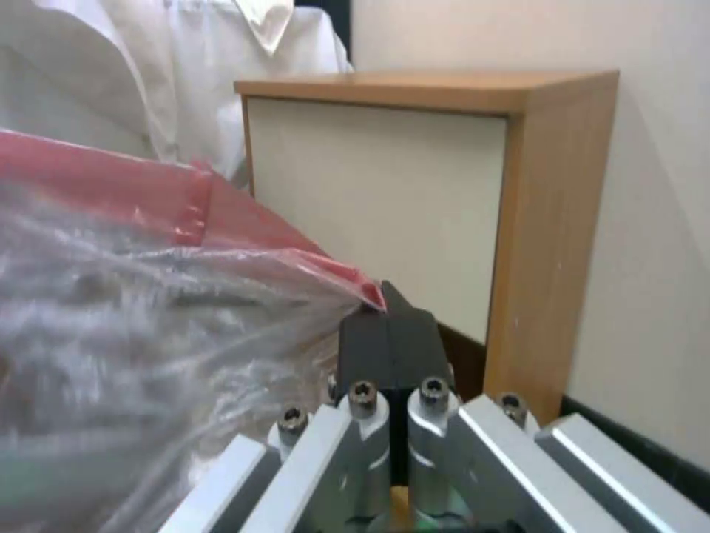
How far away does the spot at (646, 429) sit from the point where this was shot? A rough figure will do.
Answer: about 22 in
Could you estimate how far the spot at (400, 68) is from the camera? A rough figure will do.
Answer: about 28 in
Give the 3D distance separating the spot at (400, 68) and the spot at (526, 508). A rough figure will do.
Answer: about 29 in
